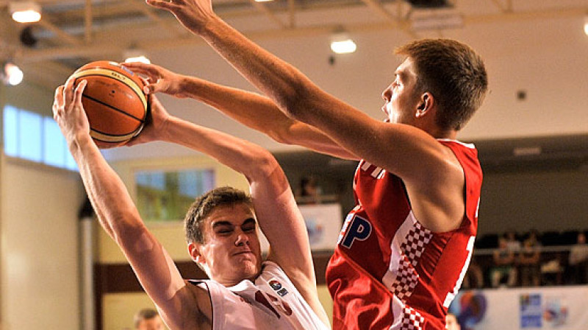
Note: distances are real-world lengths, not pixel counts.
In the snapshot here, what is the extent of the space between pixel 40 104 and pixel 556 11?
8928 millimetres

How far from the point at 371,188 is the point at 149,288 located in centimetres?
92

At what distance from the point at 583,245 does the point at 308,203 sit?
4651mm

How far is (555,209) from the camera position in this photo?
21.4 m

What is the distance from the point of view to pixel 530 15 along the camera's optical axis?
1166cm

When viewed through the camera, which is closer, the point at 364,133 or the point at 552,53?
the point at 364,133

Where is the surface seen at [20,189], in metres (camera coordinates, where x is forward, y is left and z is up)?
(14.10, 4.70, -0.42)

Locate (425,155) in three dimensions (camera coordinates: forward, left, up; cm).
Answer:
(236, -38, 3)

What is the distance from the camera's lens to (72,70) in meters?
15.7

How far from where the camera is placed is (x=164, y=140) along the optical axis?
3.39 meters

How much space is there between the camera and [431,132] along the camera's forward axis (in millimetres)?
2576

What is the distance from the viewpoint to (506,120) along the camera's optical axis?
1397 centimetres

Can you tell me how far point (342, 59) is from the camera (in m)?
14.5

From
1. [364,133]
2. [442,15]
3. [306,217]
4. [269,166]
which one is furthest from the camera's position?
[306,217]

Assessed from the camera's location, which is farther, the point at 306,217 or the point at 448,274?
the point at 306,217

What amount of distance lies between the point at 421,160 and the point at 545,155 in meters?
16.1

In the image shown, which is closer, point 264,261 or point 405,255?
point 405,255

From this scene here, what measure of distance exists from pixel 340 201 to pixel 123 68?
60.8 feet

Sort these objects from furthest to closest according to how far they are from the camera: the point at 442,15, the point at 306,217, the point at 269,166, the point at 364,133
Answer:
the point at 306,217, the point at 442,15, the point at 269,166, the point at 364,133

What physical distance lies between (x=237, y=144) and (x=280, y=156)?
11838mm

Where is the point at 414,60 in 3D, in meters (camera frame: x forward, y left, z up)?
(2.56, -0.38, 0.32)

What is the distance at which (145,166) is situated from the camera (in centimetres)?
1542

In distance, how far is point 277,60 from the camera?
7.83ft
